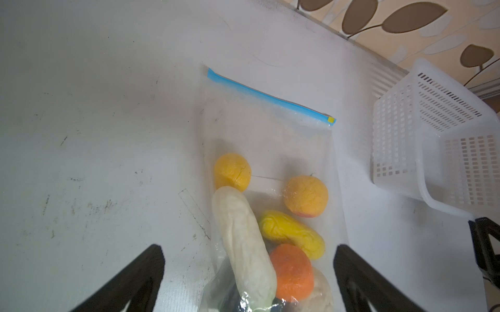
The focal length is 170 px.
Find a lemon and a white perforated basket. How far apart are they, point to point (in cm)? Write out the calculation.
Lemon: pixel (231, 168), depth ≈ 22.7 cm
White perforated basket: pixel (436, 128), depth ≈ 46.4 cm
Offset across the image ≈ 52.9 cm
Depth offset = 46.4 − 22.7 = 23.7 cm
Straight-line distance = √(offset across the image² + depth offset²) = √(52.9² + 23.7²) = 58.0 cm
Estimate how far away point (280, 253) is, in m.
0.223
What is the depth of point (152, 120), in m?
0.242
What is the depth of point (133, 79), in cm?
24.2
